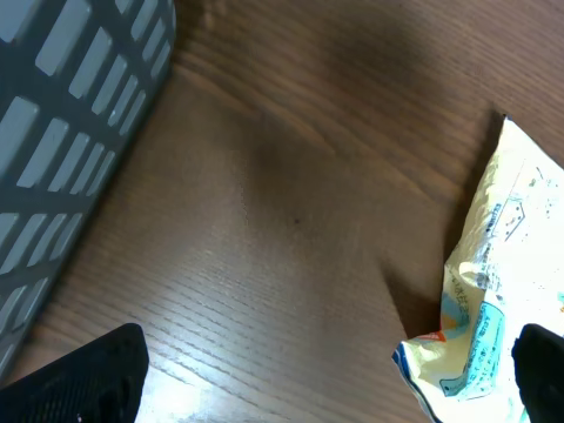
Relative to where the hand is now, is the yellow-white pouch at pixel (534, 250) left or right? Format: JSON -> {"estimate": "right"}
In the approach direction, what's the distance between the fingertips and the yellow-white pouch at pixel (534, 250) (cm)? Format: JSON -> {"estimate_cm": 14.1}
